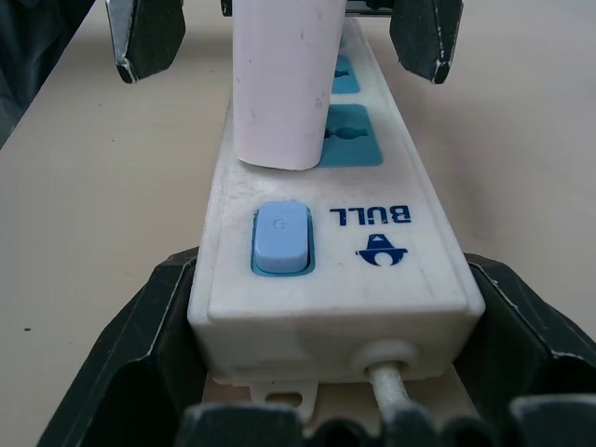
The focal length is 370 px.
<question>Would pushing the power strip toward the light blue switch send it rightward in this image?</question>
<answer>no</answer>
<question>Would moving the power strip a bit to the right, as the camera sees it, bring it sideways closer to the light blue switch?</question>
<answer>no</answer>
